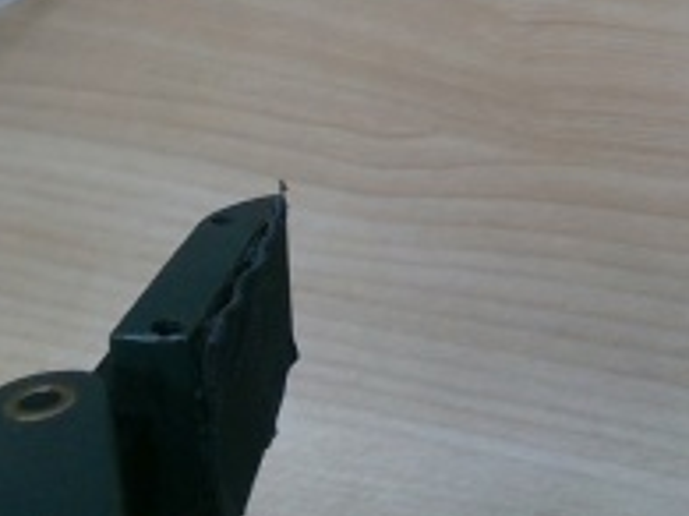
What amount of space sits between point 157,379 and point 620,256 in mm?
132

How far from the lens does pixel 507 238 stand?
0.182 meters

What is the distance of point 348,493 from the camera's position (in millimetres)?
160

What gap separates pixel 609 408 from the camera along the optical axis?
0.161 m

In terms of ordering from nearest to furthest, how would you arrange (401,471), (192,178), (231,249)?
(231,249) < (401,471) < (192,178)

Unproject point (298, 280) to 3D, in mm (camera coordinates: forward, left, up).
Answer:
(184, 10, -5)

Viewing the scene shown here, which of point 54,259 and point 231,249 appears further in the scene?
point 54,259

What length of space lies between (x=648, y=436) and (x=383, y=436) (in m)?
0.055

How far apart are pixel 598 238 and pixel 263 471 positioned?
9.2cm

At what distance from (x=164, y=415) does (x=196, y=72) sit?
0.161m

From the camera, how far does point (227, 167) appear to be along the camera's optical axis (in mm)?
202

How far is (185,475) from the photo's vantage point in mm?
76

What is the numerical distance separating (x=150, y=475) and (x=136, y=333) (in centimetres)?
1.4

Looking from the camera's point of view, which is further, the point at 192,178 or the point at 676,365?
the point at 192,178

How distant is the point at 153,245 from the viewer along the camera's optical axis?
193mm

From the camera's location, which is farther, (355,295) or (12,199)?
(12,199)

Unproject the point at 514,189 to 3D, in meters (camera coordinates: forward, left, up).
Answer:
(0.189, -0.043, 0.017)

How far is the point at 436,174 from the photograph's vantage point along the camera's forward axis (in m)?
0.193

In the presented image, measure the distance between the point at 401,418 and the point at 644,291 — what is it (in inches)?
2.48

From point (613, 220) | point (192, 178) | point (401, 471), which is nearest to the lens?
point (401, 471)

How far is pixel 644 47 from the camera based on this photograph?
20.6cm

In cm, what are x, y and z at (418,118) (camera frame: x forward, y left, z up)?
(20.2, -2.0, 3.7)

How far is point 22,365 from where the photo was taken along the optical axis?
182 millimetres
